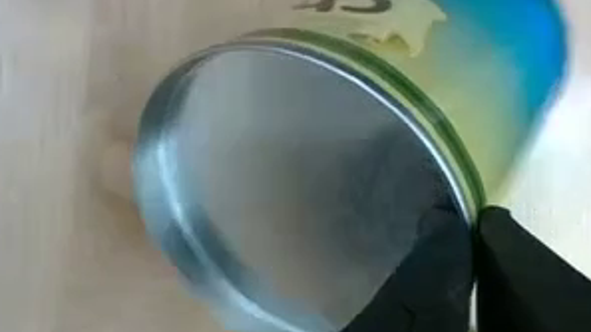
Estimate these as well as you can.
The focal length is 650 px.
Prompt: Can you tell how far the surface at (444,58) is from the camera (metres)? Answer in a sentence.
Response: The surface at (444,58) has a depth from the camera of 0.110 m.

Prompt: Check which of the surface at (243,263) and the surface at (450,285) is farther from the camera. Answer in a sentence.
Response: Given the surface at (243,263) and the surface at (450,285), the farther one from the lens is the surface at (243,263).

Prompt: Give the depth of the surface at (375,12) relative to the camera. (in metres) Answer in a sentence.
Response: The depth of the surface at (375,12) is 0.114 m.

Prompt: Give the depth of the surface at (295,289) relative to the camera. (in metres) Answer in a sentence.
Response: Looking through the camera, the surface at (295,289) is about 0.133 m away.

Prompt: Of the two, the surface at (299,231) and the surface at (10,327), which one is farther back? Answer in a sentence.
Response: Seen from the camera, of the surface at (299,231) and the surface at (10,327) the further one is the surface at (10,327).

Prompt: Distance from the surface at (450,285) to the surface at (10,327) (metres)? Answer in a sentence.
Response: The 3D distance between the surface at (10,327) and the surface at (450,285) comes to 0.121 m.

